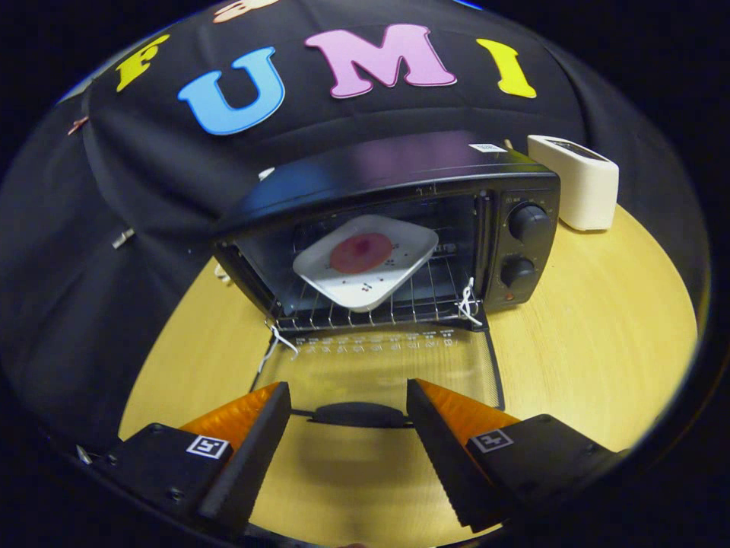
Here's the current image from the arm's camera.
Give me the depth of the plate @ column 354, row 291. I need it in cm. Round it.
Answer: 25 cm
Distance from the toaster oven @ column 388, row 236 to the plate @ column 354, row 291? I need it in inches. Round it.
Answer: 4 in
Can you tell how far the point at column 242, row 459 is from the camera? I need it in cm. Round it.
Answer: 6 cm
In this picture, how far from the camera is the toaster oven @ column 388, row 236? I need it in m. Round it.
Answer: 0.30 m
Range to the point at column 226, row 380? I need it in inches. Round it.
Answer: 11 in
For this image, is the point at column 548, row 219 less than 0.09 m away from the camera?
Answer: No
